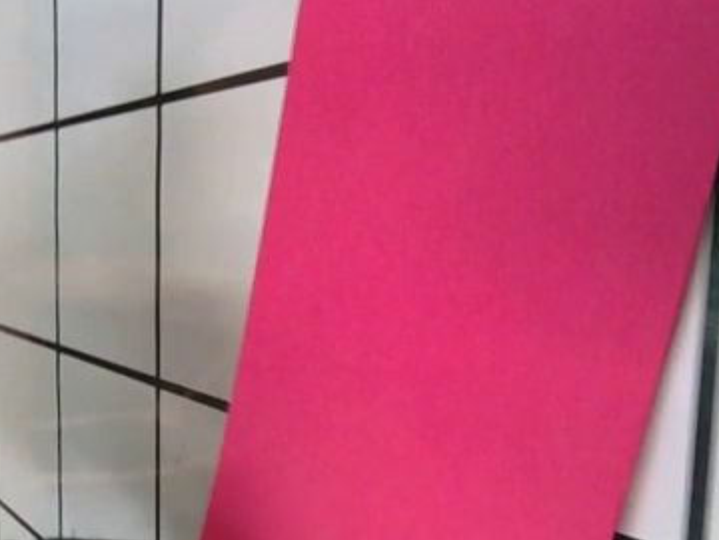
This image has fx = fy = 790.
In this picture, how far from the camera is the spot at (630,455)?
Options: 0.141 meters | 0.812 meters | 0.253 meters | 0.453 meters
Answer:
0.141 meters
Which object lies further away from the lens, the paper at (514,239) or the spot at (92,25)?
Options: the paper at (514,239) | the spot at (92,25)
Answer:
the spot at (92,25)
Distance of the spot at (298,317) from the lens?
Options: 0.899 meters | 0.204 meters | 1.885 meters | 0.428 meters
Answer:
0.204 meters
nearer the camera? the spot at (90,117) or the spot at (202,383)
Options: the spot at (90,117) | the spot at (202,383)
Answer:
the spot at (202,383)
